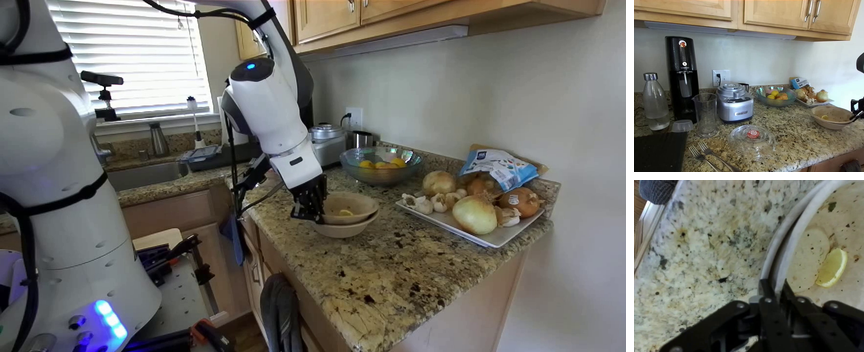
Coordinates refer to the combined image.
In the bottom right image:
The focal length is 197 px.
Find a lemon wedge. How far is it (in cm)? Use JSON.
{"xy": [832, 267], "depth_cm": 26.3}
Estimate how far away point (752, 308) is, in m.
0.129
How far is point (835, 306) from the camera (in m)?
0.120
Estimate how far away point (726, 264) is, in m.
0.223
